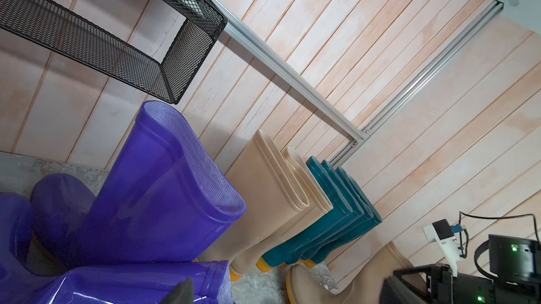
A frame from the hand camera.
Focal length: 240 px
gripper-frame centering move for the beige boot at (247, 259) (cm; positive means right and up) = -7.9, -30.2
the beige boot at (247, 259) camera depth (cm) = 47.2
